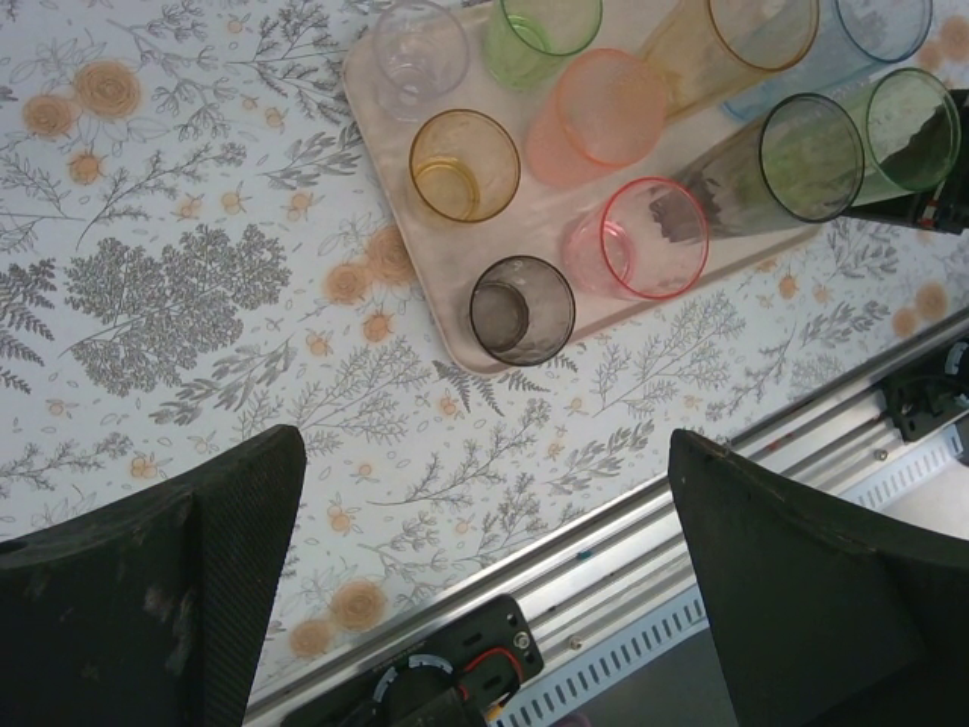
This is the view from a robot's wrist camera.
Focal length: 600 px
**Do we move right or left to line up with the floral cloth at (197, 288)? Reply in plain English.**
To line up with the floral cloth at (197, 288), the gripper must shift left.

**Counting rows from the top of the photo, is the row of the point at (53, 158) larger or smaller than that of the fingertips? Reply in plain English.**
The row number is smaller for the point at (53, 158).

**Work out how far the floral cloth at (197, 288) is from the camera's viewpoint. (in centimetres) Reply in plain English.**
From where the picture was taken, the floral cloth at (197, 288) is about 41.6 cm away.

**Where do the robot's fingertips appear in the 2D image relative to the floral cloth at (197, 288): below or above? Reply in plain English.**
The robot's fingertips appear below the floral cloth at (197, 288) in the 2D image.

